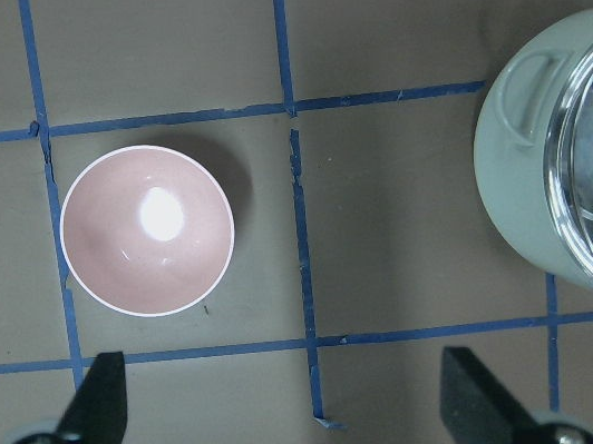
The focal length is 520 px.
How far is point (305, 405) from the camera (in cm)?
52.6
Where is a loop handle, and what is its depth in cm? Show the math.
Position in the image: (521, 99)
Endpoints: (507, 129), (541, 49)
Size in the image = sqrt((541 - 507)**2 + (129 - 49)**2) = 87 px
True size ~ 6.5 cm
Distance = focal length * true size / size in the image = 520 * 6.5 / 87 = 38.9 cm
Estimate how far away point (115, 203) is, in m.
0.496
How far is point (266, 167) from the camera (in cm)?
49.9
